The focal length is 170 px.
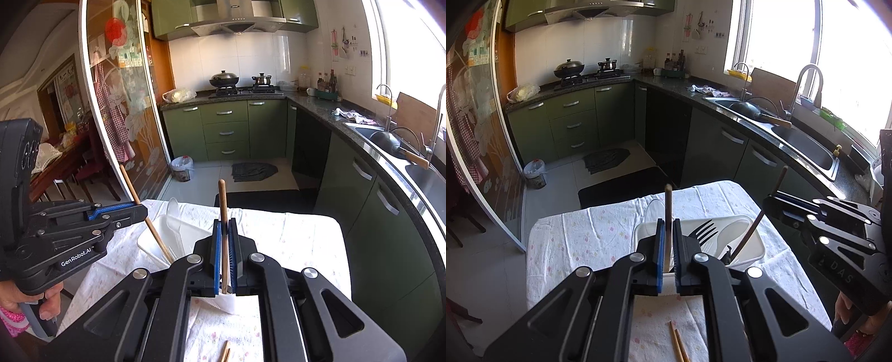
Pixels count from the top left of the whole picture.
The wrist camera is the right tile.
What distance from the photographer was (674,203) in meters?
0.414

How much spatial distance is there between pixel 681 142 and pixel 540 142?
4.330 feet

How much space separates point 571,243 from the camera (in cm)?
30.5

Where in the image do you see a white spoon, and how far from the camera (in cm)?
(733, 229), 19.5 cm

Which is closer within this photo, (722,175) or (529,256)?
(529,256)

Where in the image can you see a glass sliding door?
[479, 139]

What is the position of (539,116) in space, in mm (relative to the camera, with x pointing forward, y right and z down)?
(1124, -1131, -585)

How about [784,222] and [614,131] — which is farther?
[614,131]

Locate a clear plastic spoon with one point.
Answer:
(653, 209)

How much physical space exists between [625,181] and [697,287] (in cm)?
146.2

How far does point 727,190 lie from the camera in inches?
18.22

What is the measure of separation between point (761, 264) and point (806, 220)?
0.886 ft

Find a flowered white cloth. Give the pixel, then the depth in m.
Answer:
[580,237], 0.320 m

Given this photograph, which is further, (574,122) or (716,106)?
(574,122)

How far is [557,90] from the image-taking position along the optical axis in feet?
3.642

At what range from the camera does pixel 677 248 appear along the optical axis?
0.089 m

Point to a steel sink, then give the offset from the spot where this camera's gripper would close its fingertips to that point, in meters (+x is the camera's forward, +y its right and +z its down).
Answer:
(806, 150), offset (0.597, 0.786, -0.215)

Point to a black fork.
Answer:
(705, 229)

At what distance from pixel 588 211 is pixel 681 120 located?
2.810ft

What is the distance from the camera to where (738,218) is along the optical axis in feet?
0.646

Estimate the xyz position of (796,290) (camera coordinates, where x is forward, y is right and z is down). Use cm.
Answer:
(23.8, 28.3, 23.8)

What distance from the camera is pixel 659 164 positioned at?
154.1 centimetres

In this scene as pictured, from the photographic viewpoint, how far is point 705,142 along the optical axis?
91.4 cm
